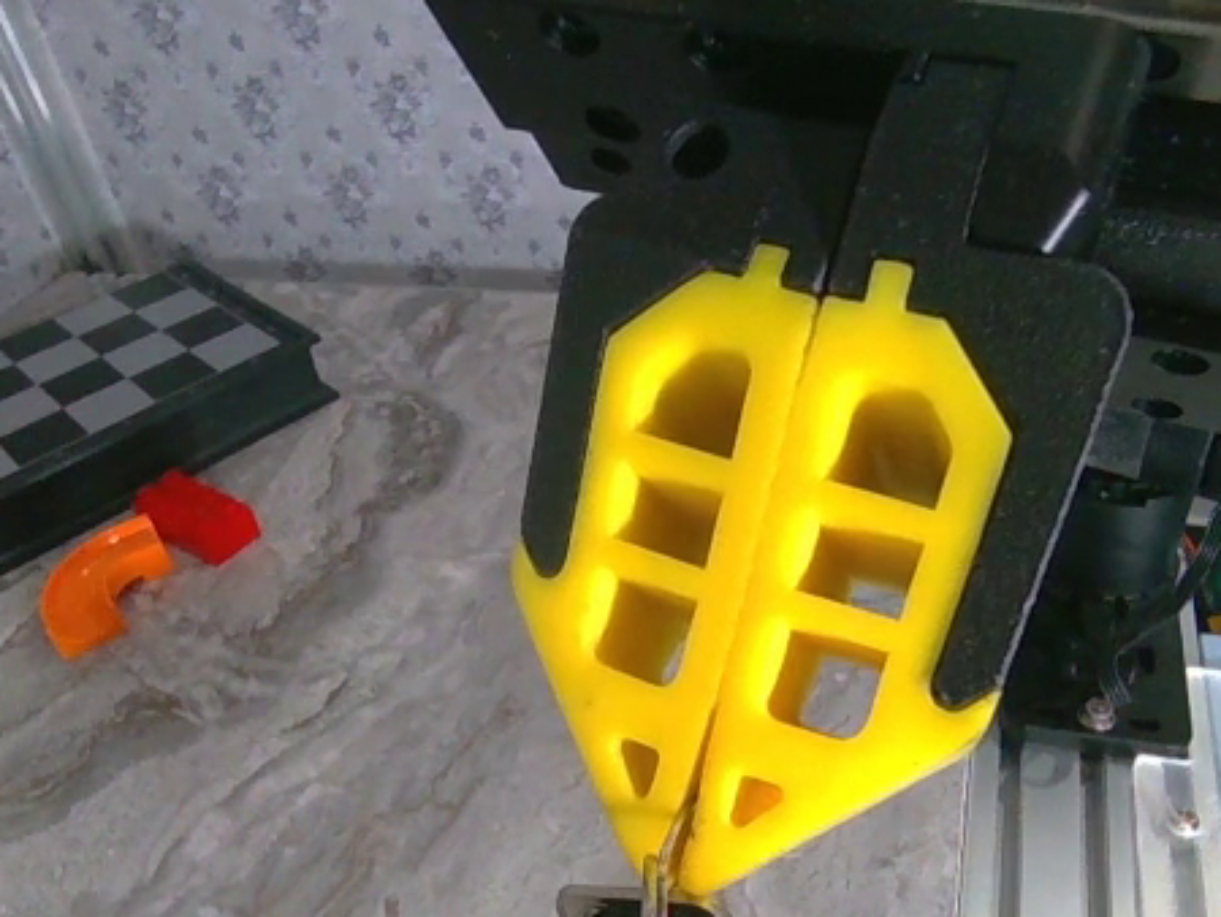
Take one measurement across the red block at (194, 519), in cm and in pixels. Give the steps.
Real size ≈ 3.4 cm
Opposite edges: (181, 545), (211, 488)
Apparent size = √((211 - 181)² + (545 - 488)²) = 64 px
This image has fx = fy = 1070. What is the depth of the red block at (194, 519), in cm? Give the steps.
Depth = focal length · real size / apparent size = 1070 · 3.4 / 64 = 56.8 cm
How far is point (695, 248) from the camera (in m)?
0.101
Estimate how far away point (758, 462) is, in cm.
10.2
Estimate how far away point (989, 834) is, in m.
0.390
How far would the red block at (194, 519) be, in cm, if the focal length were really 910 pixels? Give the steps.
Depth = focal length · real size / apparent size = 910 · 3.4 / 64 = 48.3 cm
